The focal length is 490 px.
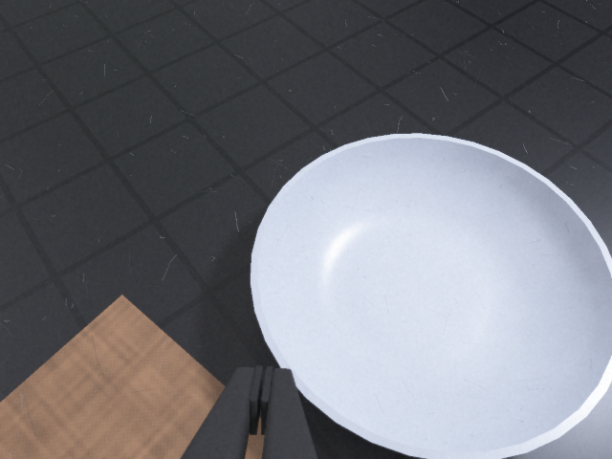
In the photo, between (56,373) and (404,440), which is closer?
(404,440)

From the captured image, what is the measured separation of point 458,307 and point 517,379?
39 millimetres

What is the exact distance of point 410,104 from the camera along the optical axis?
1.005 ft

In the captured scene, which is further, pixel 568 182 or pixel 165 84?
pixel 165 84

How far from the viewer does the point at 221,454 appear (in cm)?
10.5

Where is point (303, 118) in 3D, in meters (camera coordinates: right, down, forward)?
(-0.001, -0.068, 0.300)

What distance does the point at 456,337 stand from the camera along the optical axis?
0.710ft

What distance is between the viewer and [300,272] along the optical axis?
22.6cm

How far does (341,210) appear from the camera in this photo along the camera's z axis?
0.246 meters

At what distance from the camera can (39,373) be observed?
0.699ft

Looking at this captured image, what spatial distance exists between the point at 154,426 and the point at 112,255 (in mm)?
89

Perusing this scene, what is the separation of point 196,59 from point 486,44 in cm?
20.0

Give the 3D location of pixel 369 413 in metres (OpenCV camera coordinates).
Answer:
(0.024, 0.069, 0.183)

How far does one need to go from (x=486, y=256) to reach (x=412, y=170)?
0.056 m

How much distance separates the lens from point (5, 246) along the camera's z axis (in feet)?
0.821

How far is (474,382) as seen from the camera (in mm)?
203
